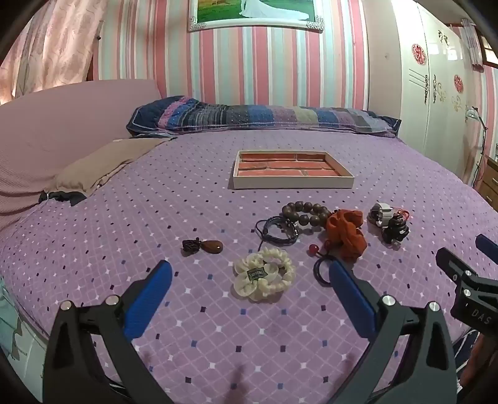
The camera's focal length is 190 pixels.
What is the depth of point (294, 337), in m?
0.18
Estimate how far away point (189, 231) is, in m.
0.34
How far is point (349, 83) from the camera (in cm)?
153.2
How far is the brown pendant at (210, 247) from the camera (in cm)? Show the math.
Real size ≈ 3.7 cm
Opposite edges: (200, 247), (223, 247)
Size in the image = 223 - 200 = 23 px
Distance = focal length * real size / size in the image = 190 * 3.7 / 23 = 30.6 cm
